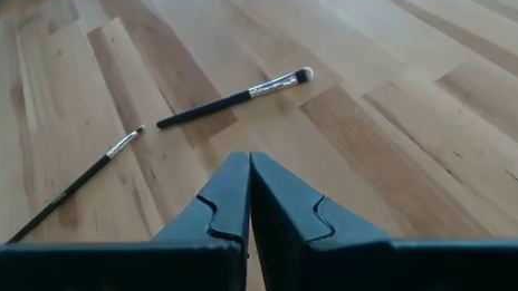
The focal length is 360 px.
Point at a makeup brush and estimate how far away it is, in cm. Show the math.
Position in the image: (297, 78)
Endpoints: (159, 128), (312, 72)
Size in the image = √((312 - 159)² + (128 - 72)²) = 163 px
True size ≈ 13.8 cm
Depth = focal length · true size / size in the image = 360 · 13.8 / 163 = 30.5 cm
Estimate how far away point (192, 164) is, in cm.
28.4
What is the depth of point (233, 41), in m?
0.357
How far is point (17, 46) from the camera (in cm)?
46.1
